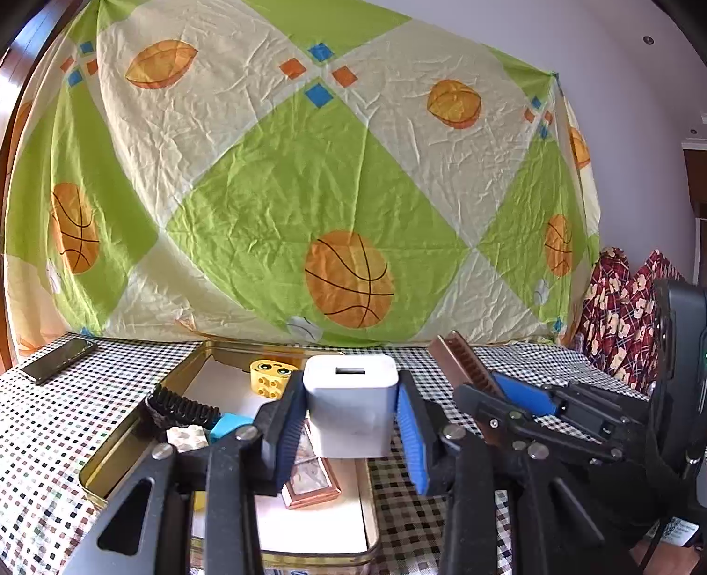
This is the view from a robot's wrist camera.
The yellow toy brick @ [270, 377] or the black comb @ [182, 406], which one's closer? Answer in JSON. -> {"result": "black comb"}
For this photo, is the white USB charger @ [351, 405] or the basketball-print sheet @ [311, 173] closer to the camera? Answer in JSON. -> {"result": "white USB charger"}
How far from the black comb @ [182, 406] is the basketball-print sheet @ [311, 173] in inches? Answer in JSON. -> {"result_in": 14.2}
